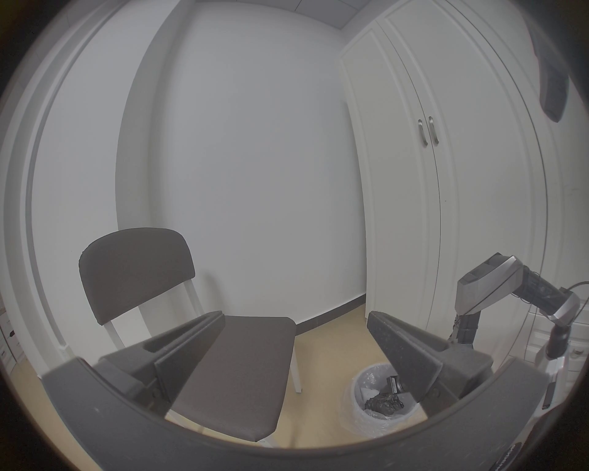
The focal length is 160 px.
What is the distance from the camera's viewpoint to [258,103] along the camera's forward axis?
717 millimetres

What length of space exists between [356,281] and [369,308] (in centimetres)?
28.1

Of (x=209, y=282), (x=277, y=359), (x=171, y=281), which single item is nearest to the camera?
(x=277, y=359)

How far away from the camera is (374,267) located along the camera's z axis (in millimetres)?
799

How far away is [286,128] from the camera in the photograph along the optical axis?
799 millimetres

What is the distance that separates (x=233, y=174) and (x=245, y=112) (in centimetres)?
36.8

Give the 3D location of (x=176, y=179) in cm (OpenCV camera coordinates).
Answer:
(-54.9, -26.1, 61.2)

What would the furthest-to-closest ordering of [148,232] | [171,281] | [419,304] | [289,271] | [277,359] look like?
[289,271]
[419,304]
[171,281]
[148,232]
[277,359]

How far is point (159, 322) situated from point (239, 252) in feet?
1.587

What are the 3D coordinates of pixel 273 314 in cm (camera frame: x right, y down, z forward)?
(-11.8, 46.1, 85.5)

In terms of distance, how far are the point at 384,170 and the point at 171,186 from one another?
997 mm

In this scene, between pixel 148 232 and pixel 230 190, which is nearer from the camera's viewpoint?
pixel 148 232

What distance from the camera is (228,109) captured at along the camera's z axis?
0.661m

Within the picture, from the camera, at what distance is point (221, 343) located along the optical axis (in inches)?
15.00

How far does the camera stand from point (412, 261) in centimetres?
58.8

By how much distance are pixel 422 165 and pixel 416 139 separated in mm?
109

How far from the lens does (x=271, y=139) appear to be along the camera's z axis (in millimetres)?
773

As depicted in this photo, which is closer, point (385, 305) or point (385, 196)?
point (385, 196)

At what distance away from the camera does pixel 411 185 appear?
541mm

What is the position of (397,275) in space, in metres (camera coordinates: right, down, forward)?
(0.500, 0.192, 0.667)

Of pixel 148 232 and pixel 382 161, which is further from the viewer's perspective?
pixel 382 161

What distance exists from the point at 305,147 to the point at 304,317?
1057mm

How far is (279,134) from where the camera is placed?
2.584 feet
